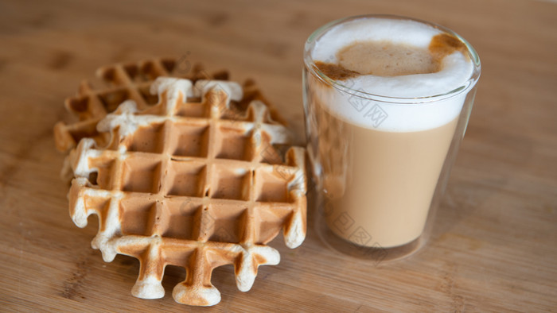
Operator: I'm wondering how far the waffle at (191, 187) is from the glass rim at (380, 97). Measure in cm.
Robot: 11.3 centimeters.
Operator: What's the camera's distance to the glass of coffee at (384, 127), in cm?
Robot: 38.0 centimeters.
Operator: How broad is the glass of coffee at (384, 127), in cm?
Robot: 7.7 centimeters.
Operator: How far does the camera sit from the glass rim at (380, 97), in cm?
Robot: 36.3 centimeters.
